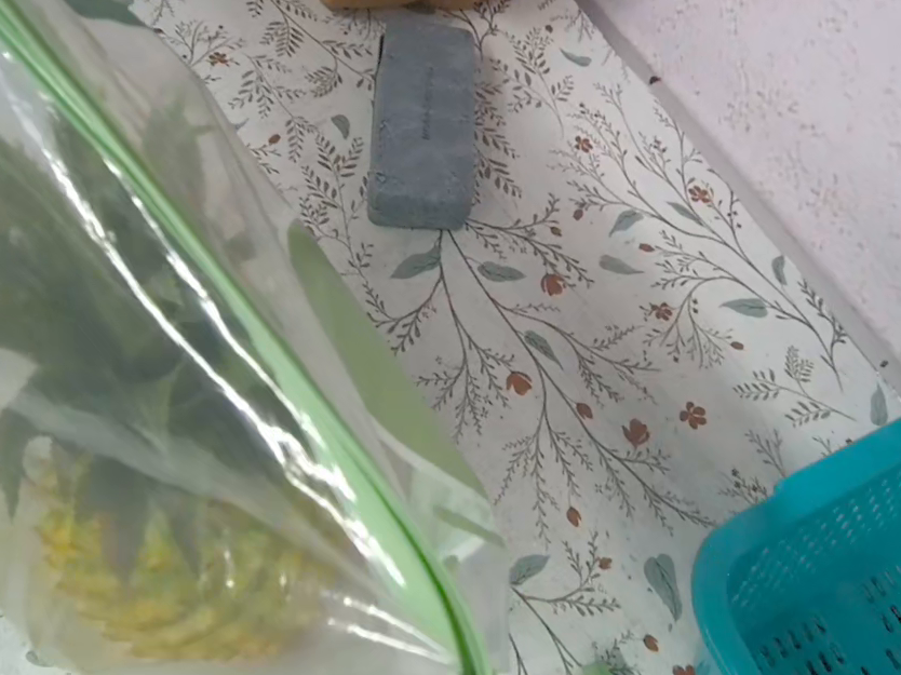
the grey block at (421, 161) aperture needed	67 mm
